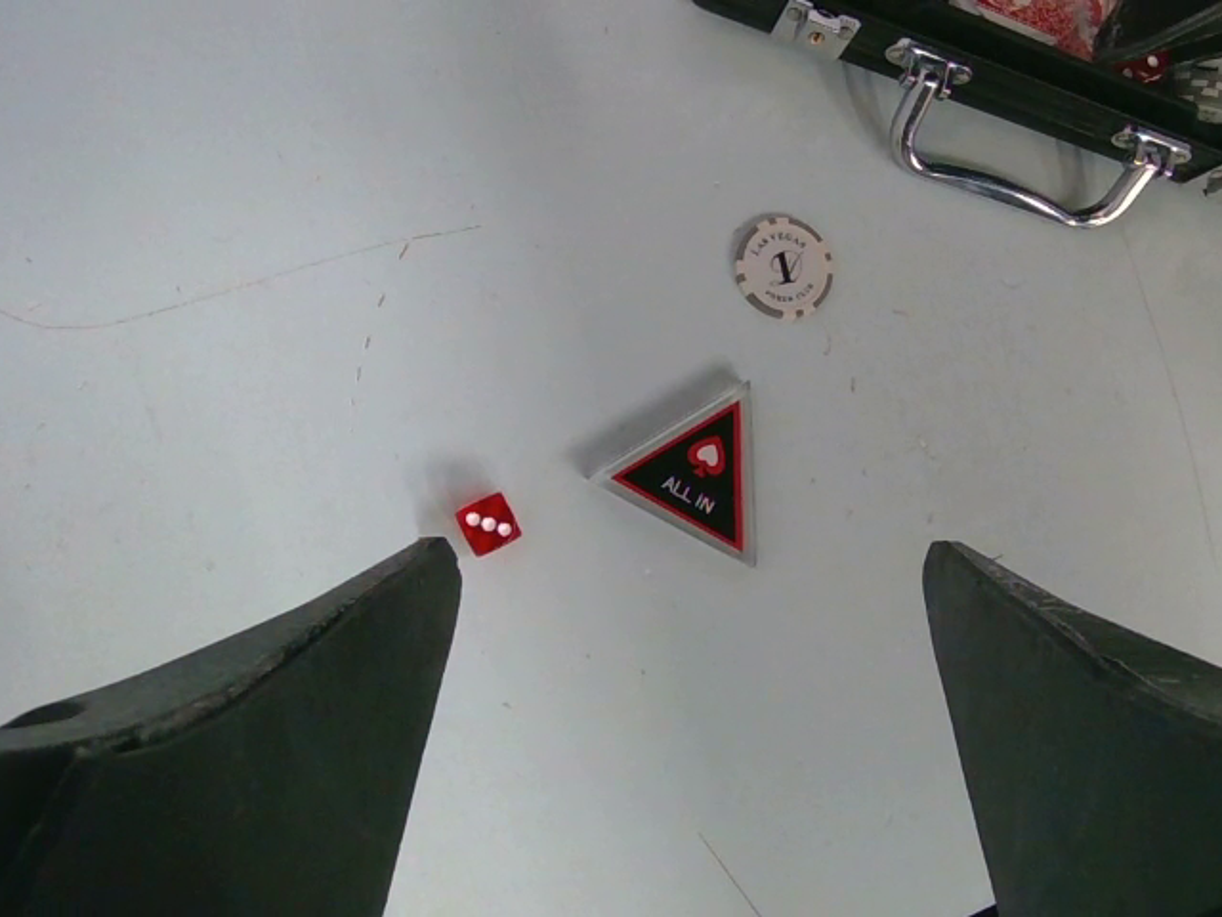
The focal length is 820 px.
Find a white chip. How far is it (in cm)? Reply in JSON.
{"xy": [783, 253], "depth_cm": 32.3}
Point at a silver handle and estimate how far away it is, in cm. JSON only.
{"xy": [936, 75], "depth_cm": 31.2}
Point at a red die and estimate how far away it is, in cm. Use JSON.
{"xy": [485, 520], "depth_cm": 27.6}
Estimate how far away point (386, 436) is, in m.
0.28
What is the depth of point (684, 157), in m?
0.32
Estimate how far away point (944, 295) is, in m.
0.34
